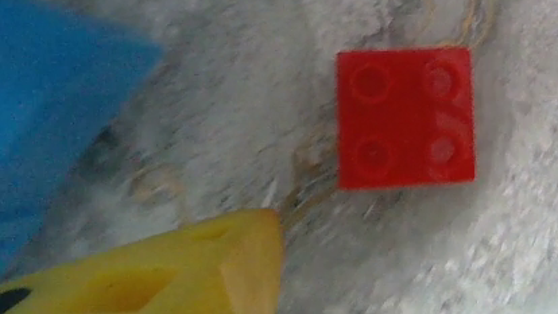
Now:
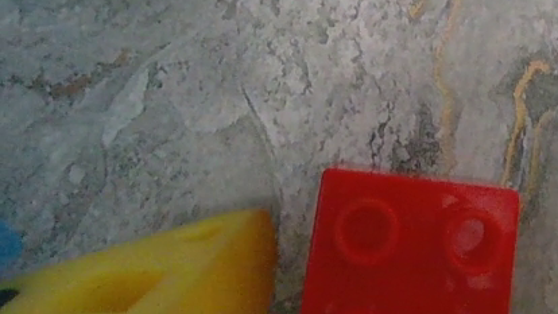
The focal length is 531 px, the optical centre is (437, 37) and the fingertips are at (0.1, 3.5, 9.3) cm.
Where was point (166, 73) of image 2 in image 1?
out of view
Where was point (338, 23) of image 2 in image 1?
out of view
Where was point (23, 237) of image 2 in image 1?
[145, 74]
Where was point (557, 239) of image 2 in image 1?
[512, 53]
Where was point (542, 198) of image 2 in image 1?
[499, 26]
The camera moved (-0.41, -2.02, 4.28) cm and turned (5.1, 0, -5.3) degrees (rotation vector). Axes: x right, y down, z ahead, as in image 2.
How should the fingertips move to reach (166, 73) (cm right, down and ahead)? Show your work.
Same point in image 1: out of view, so can't triangulate
Estimated depth ≈ 9.8 cm
Right of the camera = (x − centre x) × depth / focal length = (166 − 437) × 9.8 / 531 = -5.0 cm
Down from the camera = (y − centre y) × depth / focal length = (73 − 37) × 9.8 / 531 = 0.7 cm
Offset = (right, down, depth) − fingertips = (-5.0, 0.7, 9.8) − (0.1, 3.5, 9.3) = (-5.1, -2.8, 0.5) cm
Would the fingertips close on that exact spot? no
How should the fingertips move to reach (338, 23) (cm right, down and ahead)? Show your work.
Same point in image 1: out of view, so can't triangulate
Estimated depth ≈ 10.5 cm
Right of the camera = (x − centre x) × depth / focal length = (338 − 437) × 10.5 / 531 = -2.0 cm
Down from the camera = (y − centre y) × depth / focal length = (23 − 37) × 10.5 / 531 = -0.3 cm
Offset = (right, down, depth) − fingertips = (-2.0, -0.3, 10.5) − (0.1, 3.5, 9.3) = (-2.1, -3.8, 1.2) cm
Would the fingertips close on that exact spot? no
